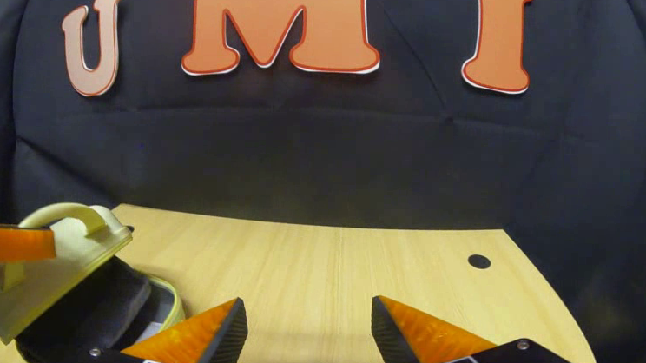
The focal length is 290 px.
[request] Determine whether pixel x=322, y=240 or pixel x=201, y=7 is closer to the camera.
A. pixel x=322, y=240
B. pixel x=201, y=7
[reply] B.
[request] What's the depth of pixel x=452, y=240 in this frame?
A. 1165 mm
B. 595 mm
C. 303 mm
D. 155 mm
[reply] B.
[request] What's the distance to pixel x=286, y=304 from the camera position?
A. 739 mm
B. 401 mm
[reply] B.
